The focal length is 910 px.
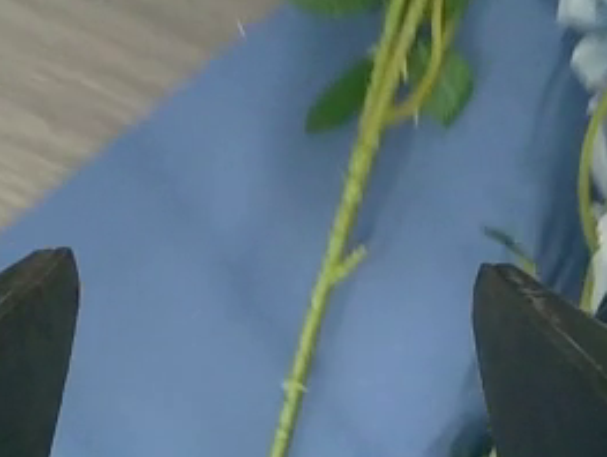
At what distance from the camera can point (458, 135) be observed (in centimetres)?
28.5

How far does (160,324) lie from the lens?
12.02 inches

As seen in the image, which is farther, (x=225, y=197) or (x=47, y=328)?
(x=225, y=197)

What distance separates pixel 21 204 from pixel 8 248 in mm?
16

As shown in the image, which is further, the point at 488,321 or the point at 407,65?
the point at 407,65

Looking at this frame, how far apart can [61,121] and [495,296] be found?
0.207 meters

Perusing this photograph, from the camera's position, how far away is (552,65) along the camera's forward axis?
279mm

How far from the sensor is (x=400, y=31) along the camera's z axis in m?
0.267

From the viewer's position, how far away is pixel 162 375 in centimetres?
30.7

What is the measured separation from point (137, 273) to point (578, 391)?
22.5 cm

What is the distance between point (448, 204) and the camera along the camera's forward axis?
0.288 meters

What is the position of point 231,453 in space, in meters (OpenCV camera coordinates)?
(-0.024, 0.075, 0.307)

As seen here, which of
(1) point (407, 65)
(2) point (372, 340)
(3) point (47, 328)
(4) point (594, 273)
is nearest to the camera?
(3) point (47, 328)

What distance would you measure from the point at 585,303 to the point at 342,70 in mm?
103

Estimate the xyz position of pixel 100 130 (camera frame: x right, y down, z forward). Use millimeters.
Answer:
(-68, -33, 302)

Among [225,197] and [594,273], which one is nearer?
[594,273]

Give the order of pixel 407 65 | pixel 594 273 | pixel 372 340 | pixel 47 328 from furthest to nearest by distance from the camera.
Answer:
pixel 372 340 → pixel 407 65 → pixel 594 273 → pixel 47 328

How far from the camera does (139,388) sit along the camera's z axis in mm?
309

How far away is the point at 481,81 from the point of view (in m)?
0.282

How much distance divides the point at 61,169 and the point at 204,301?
0.217 ft

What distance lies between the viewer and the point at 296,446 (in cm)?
30.4

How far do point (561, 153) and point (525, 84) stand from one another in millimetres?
24

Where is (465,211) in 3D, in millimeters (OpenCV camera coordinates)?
(51, -6, 287)
